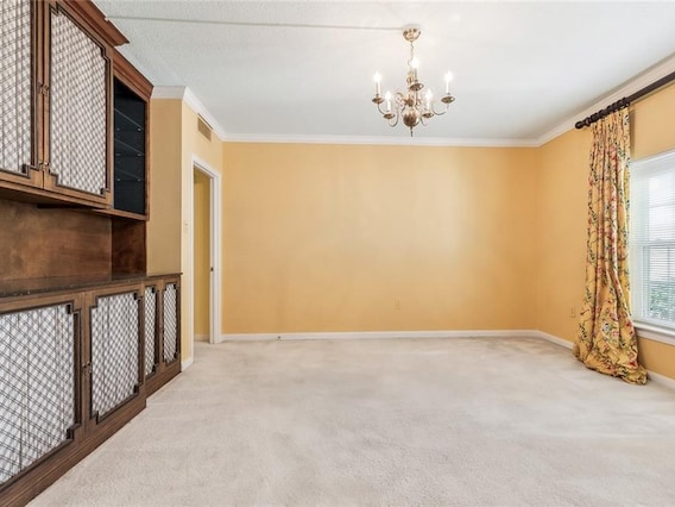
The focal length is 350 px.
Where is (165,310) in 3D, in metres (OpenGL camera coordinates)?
(-1.51, -0.50, -3.06)

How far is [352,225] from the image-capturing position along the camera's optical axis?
15.4 ft

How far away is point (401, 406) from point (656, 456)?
4.92ft

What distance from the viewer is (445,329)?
4760mm

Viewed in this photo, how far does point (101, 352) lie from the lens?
2.13 m

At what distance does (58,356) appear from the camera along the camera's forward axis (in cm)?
180

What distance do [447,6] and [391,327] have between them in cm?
363

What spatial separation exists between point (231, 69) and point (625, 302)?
13.7 ft

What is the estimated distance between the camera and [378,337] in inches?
185

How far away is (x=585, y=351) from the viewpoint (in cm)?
356

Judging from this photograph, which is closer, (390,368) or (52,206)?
(52,206)

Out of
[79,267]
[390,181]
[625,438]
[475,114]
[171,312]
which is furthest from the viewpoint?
[390,181]

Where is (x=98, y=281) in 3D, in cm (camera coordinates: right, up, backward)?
(-154, -18, -226)

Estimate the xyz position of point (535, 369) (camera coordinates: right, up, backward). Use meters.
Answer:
(1.97, -1.16, -3.41)

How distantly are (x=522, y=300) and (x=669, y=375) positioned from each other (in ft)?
6.40

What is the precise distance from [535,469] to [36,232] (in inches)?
132

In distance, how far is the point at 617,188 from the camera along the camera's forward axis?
329 centimetres

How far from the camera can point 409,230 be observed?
4.76 m

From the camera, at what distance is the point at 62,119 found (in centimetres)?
206

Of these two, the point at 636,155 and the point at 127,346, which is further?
the point at 636,155

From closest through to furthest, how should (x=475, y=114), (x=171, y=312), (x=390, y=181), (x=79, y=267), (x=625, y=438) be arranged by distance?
(x=625, y=438) < (x=79, y=267) < (x=171, y=312) < (x=475, y=114) < (x=390, y=181)

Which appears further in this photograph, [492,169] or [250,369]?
[492,169]

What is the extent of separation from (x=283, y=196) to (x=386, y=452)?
3.43 metres
